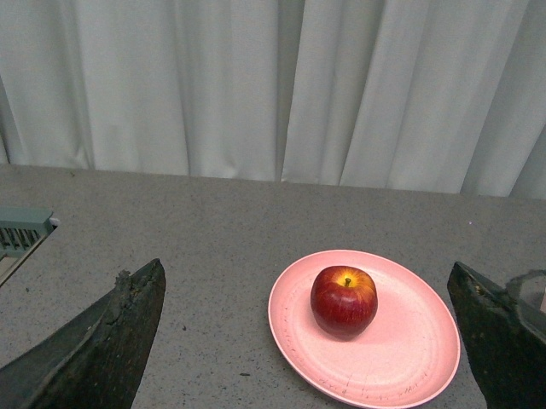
Input: Does pointing the jaws straight at the plate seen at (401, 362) require an upward or a downward shift in the gripper camera image?
a. up
b. down
Output: b
Input: sideways offset the apple vs gripper
a. left by 70 mm
b. right by 70 mm
Output: b
Input: What is the lateral distance, with direction, from the gripper tips to the plate?
a. right by 137 mm
b. left by 137 mm
Output: a
